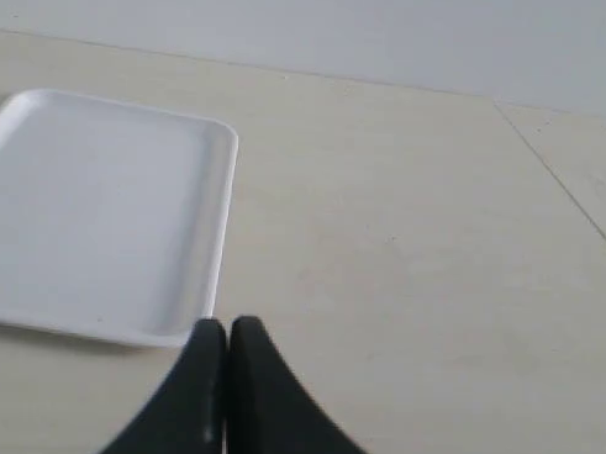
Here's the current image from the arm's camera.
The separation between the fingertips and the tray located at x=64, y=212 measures 0.317 meters.
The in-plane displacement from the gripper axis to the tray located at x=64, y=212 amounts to 0.111 meters to the left and 0.083 meters down.
